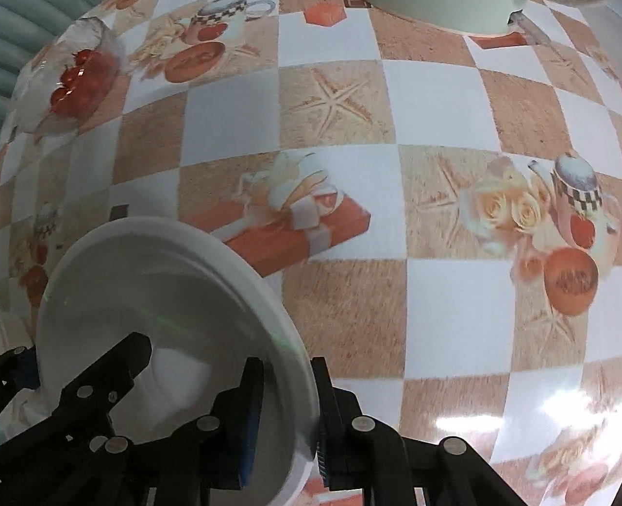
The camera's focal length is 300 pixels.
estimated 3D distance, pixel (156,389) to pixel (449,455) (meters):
0.151
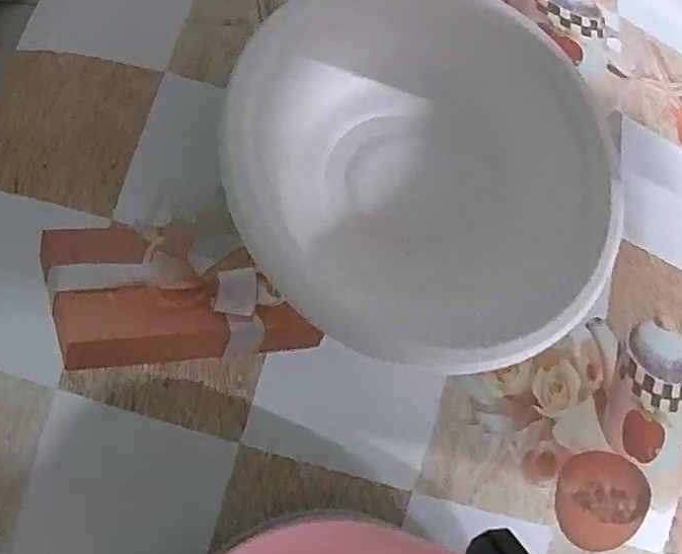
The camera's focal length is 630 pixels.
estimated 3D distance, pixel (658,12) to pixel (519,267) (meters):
0.216
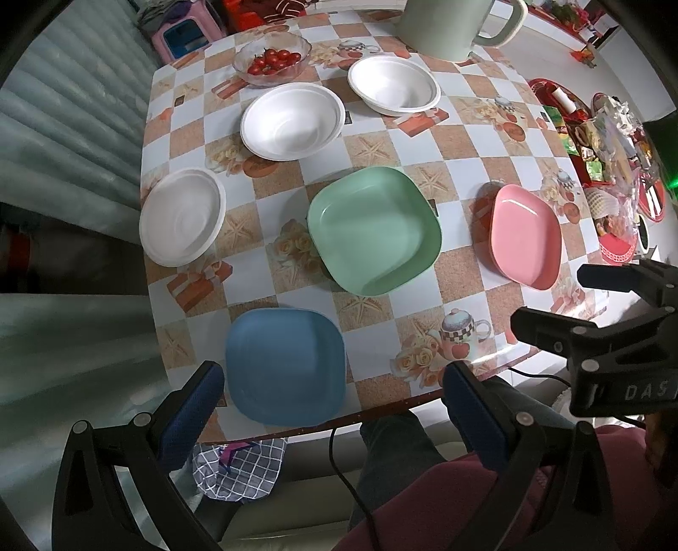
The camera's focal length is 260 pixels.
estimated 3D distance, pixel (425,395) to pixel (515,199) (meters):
0.260
